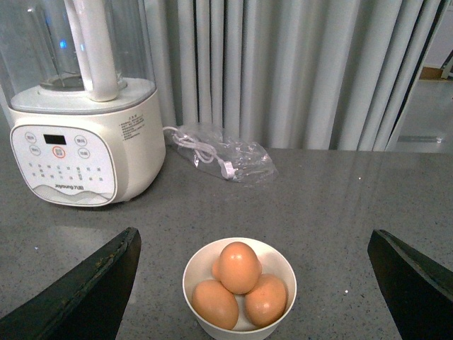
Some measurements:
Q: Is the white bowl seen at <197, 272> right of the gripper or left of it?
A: For the white bowl seen at <197, 272>, it's left.
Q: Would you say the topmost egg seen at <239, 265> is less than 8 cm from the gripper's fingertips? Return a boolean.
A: false
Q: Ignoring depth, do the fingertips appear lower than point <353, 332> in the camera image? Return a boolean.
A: False.
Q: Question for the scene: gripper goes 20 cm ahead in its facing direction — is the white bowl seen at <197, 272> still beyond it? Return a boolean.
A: false
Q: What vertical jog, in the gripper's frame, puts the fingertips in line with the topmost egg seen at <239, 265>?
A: Shift 14.6 cm down.
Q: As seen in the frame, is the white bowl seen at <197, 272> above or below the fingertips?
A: The white bowl seen at <197, 272> appears below the fingertips in the frame.
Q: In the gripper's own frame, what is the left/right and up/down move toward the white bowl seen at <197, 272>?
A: It's 4.2 cm left and 18.3 cm down.
